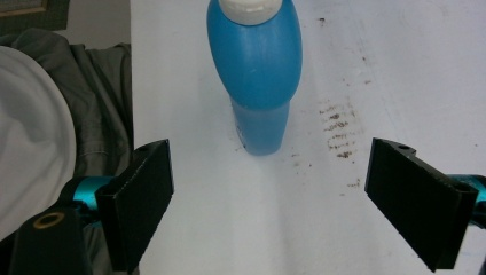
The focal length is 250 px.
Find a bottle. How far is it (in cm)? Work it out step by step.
Position in the image: (260, 69)
Edges: (220, 77), (299, 77)
Span in pixels = 299 − 220 = 79 px
Physical span ≈ 4.6 cm
Distance = focal length × physical span ÷ span in pixels = 250 × 4.6 ÷ 79 = 14.6 cm
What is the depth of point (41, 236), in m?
0.053
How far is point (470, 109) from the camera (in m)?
0.280
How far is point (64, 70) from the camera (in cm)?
33.6
